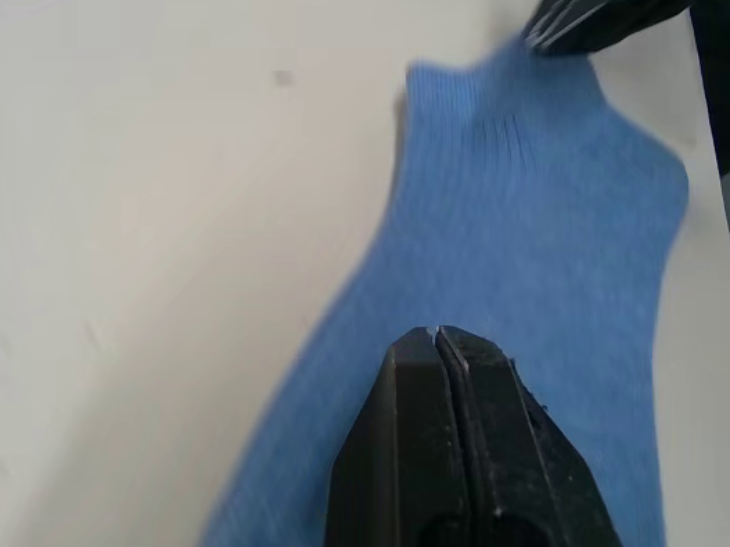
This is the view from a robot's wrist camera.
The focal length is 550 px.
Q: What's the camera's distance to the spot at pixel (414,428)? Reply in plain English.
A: In camera coordinates, the spot at pixel (414,428) has a depth of 6.3 centimeters.
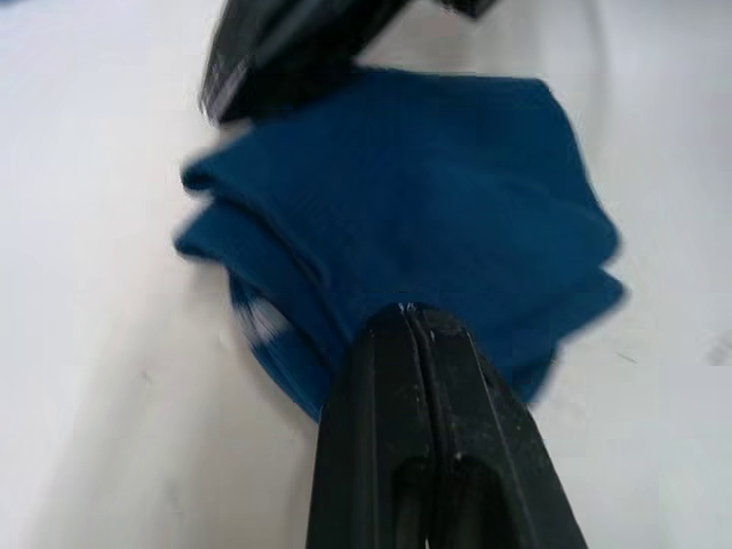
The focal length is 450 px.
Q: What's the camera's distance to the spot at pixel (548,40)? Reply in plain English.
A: In camera coordinates, the spot at pixel (548,40) has a depth of 17.1 centimeters.
